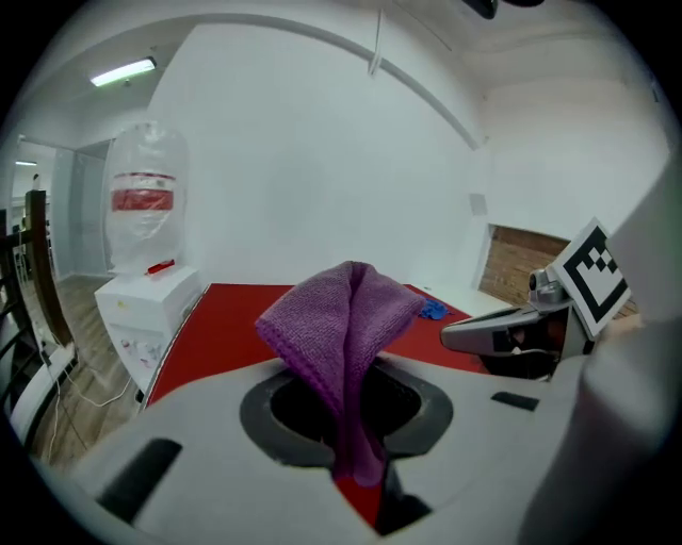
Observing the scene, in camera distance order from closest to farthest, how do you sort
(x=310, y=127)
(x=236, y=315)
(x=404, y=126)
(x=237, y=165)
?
(x=236, y=315), (x=237, y=165), (x=310, y=127), (x=404, y=126)

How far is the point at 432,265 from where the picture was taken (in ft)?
3.938

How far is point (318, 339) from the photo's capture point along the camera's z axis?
0.073 meters

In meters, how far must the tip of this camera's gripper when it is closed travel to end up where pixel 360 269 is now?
0.055

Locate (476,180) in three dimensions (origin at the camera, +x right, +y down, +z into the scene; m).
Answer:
(1.334, -0.903, 1.193)

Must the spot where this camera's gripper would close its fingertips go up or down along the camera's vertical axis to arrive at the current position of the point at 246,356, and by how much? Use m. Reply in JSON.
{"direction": "down", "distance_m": 0.146}

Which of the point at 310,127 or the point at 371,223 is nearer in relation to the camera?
the point at 310,127

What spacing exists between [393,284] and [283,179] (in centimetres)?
69.8

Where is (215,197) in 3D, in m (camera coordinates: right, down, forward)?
(-0.506, -0.296, 0.514)

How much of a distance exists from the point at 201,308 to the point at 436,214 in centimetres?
142.9

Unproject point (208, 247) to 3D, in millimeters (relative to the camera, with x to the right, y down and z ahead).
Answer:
(-561, -99, 557)

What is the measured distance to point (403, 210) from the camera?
0.916 metres

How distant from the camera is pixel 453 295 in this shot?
1.070 meters

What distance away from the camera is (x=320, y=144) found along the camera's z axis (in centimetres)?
61.4

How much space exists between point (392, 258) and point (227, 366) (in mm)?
961

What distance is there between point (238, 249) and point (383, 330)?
71.8 cm

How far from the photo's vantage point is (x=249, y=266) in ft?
2.162

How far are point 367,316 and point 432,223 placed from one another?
1212 mm

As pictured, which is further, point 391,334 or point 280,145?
point 280,145

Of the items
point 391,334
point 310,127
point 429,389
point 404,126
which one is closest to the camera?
point 429,389

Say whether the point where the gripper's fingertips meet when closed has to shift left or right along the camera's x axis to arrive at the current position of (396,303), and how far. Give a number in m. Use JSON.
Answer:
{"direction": "right", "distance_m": 0.027}

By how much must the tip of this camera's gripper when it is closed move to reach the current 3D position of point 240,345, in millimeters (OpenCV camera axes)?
(-265, 135, 235)

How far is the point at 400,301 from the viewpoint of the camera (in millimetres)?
101

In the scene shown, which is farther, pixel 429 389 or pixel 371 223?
pixel 371 223

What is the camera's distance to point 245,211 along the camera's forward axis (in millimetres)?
584

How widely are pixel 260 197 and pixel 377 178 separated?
594 mm

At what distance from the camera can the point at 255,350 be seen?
342 mm
